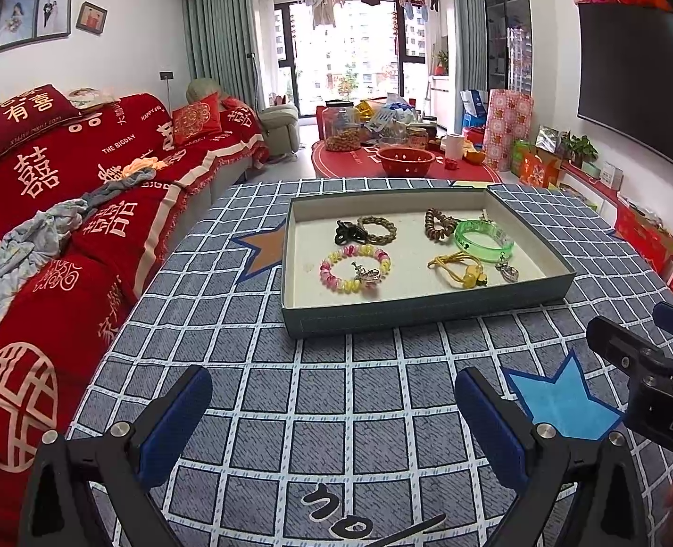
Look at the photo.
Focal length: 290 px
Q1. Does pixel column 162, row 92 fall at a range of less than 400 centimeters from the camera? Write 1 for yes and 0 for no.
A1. 1

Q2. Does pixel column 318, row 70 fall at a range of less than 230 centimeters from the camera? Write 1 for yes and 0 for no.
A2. 0

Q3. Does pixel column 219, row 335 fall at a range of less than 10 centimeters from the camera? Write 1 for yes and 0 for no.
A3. 0

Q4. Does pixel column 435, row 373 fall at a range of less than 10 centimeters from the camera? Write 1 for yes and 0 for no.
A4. 0

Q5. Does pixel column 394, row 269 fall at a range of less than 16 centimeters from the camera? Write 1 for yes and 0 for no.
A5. 0

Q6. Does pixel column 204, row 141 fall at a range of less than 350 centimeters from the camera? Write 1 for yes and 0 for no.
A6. 1

